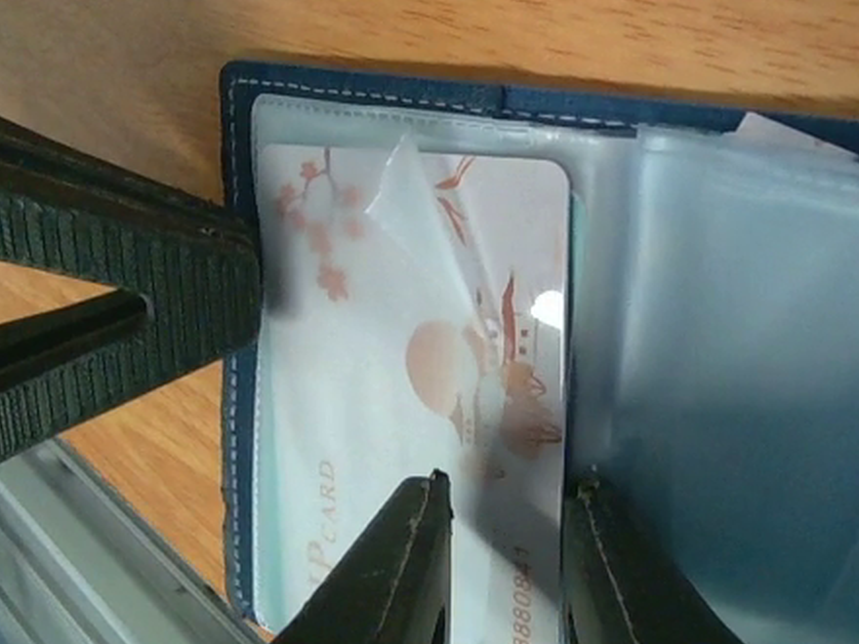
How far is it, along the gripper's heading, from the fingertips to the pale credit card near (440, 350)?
14 mm.

